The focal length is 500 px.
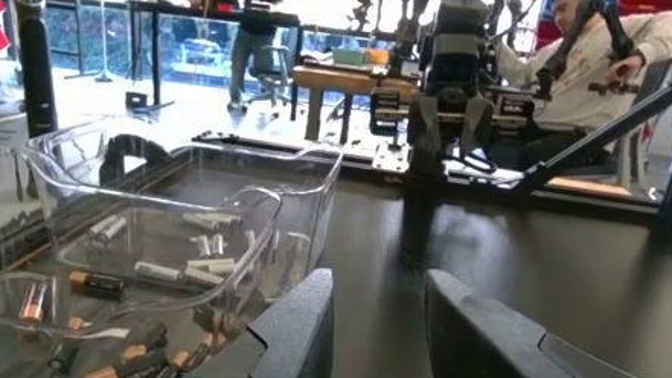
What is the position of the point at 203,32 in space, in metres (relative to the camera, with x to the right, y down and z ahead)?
(-0.876, -1.028, 3.275)

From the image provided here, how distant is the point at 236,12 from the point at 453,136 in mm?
2756

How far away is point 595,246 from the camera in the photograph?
0.52m

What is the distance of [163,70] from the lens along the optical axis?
3.40m

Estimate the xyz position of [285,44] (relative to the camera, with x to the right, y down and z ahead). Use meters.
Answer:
(-0.320, -0.907, 3.146)

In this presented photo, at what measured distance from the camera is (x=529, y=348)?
0.07 metres

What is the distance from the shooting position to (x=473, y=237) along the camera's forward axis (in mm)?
506

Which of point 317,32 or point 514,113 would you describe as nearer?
point 514,113

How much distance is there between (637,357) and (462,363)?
355mm

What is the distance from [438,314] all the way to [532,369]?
0.03m

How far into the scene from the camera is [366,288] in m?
0.40

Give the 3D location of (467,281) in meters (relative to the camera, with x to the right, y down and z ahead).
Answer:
(0.113, 0.080, 0.424)

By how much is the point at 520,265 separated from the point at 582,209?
0.21m

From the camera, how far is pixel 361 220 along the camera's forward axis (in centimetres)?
50.9

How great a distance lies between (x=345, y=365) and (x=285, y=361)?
0.876ft

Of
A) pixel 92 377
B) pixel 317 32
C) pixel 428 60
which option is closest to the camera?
pixel 92 377

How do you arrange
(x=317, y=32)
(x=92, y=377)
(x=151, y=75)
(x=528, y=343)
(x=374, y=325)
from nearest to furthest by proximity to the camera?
(x=528, y=343) < (x=92, y=377) < (x=374, y=325) < (x=317, y=32) < (x=151, y=75)

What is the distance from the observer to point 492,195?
2.052ft

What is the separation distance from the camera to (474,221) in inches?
21.17

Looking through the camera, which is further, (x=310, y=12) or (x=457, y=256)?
(x=310, y=12)

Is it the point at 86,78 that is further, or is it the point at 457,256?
the point at 86,78

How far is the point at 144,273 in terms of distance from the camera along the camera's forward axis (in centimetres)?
37.2

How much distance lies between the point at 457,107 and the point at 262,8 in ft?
8.85
